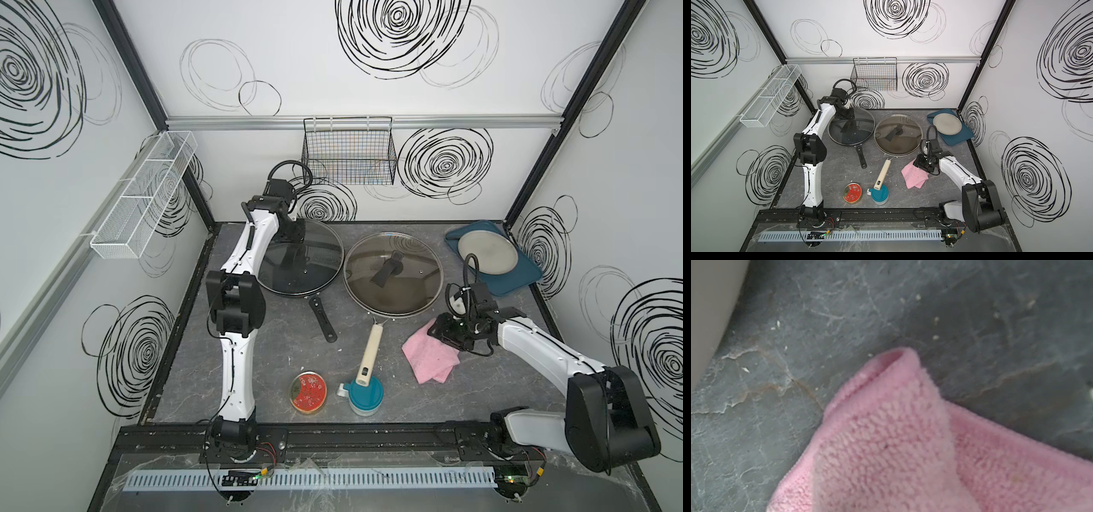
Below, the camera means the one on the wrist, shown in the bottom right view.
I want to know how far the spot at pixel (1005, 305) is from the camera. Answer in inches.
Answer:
The spot at pixel (1005, 305) sits about 4.4 inches away.
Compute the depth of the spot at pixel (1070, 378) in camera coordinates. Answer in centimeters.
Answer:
It's 10.7 centimeters away.
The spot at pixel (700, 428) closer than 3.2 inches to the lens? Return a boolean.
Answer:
false
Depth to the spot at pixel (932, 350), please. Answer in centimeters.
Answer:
It's 11.9 centimeters away.
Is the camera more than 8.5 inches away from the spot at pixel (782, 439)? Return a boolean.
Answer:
false
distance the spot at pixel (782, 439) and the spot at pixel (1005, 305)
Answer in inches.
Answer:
Around 4.0 inches, point to point.
